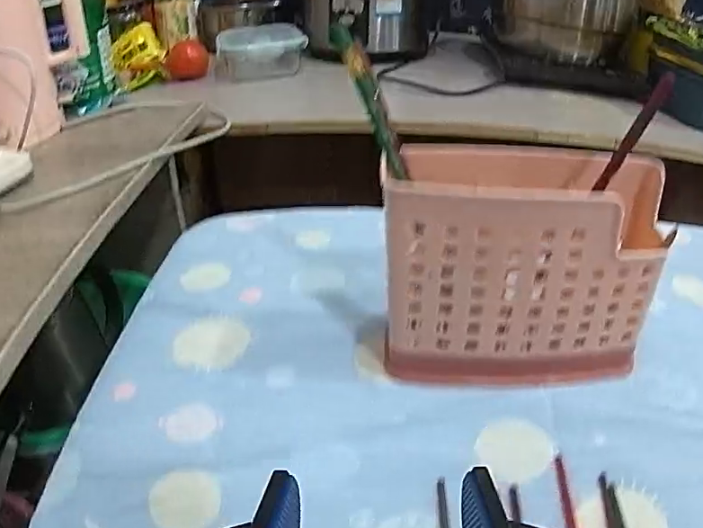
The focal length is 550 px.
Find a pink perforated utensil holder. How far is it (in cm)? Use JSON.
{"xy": [519, 276], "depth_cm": 32.6}
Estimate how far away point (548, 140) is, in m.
0.70
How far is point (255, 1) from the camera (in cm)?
97.7
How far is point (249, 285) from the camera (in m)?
0.47
